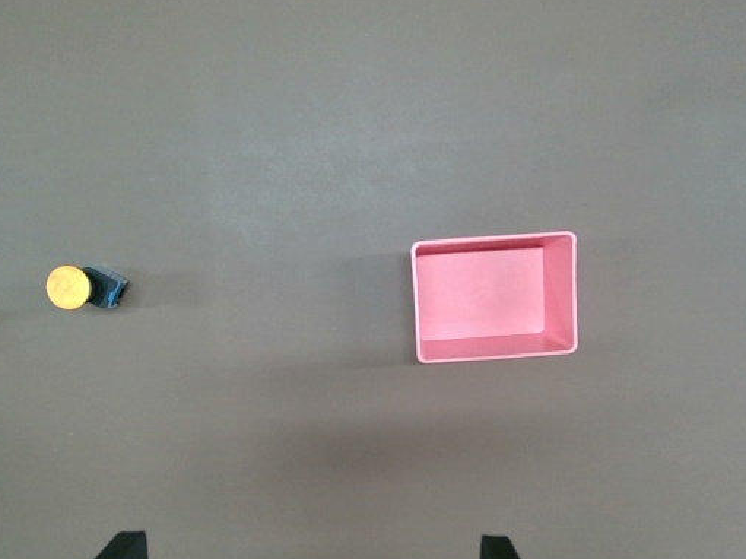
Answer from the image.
If I wanted my jaws lined up with the yellow cap, how far would I slide sideways in metres? -> left by 0.239
Looking at this frame, how far are the fingertips from the pink bin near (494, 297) in metres? Just the number. -> 0.443
How far is the yellow cap beyond where the jaws currently end, along the gripper axis in metres? Just the number. -> 0.344
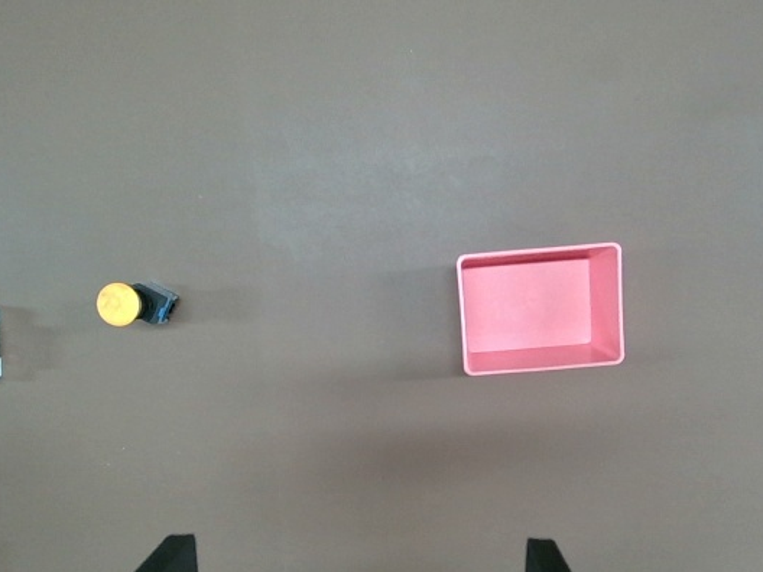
If I wanted my jaws lined up with the yellow cap, how far would I slide sideways in metres? -> left by 0.240
Looking at this frame, how far are the fingertips from the pink bin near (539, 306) in metres? Just the number. -> 0.438
How far is the yellow cap beyond where the jaws currently end, along the gripper axis in metres? Just the number. -> 0.344
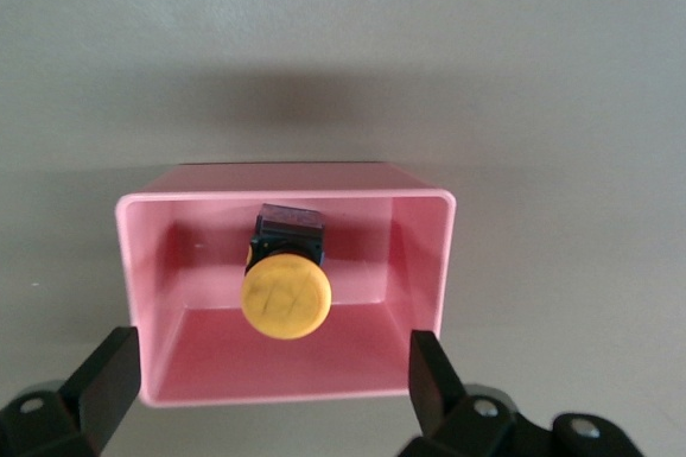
If I wanted my jaws lined up with the pink bin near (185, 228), how far would I slide sideways in metres? -> left by 0.060
Looking at this frame, how far are the fingertips from the yellow cap near (286, 296) in metres? Just the number. -> 0.032
How far is the pink bin beyond where the jaws currently end, along the gripper axis in metres? Just the number. -> 0.107
